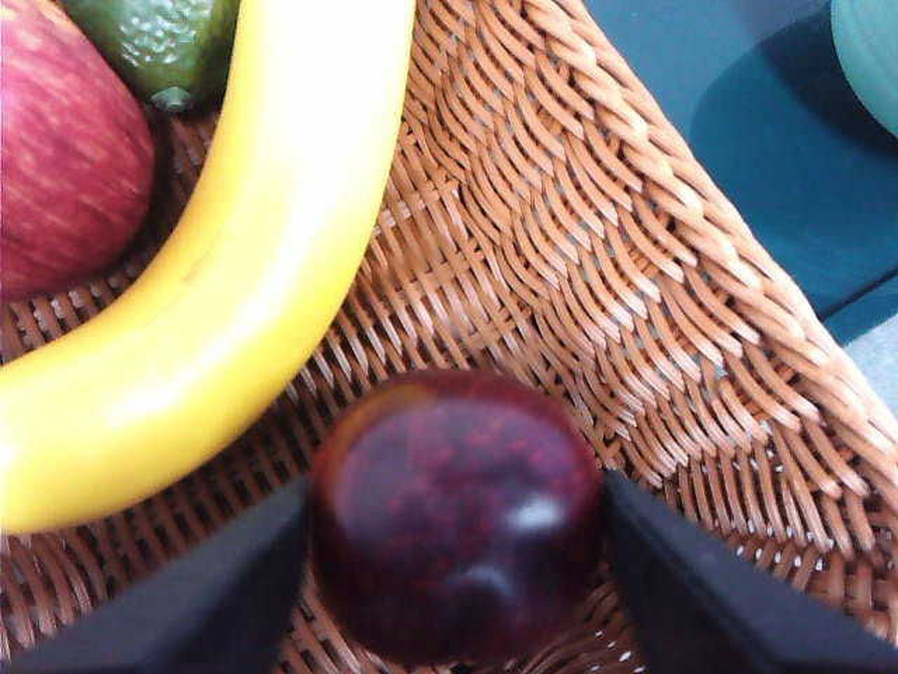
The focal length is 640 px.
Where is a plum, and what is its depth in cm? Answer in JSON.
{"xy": [456, 513], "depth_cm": 9.9}
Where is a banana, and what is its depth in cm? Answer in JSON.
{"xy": [239, 280], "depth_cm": 13.7}
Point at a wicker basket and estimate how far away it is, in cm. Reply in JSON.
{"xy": [658, 323], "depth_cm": 15.0}
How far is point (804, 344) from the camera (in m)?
0.13
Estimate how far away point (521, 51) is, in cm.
15.5
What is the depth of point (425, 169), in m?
0.19
